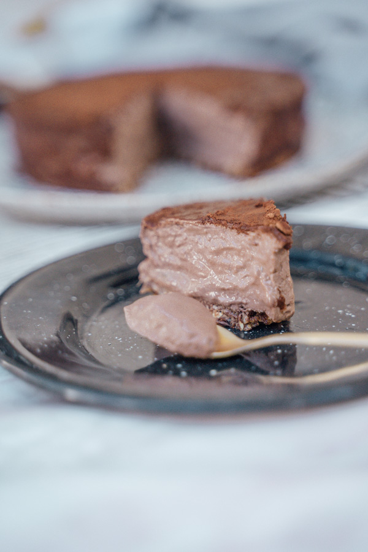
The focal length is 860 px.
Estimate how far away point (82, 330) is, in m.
0.39
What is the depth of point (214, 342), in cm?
36.7
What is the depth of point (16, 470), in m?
0.33
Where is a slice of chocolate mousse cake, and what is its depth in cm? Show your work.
Location: (222, 259)
Edges: (141, 231), (292, 283)
Size in the image = sqrt((292 - 141)^2 + (283 - 231)^2) = 160 px
Physical size ≈ 7.5 cm
Distance = focal length * physical size / size in the image = 860 * 7.5 / 160 = 40.3 cm
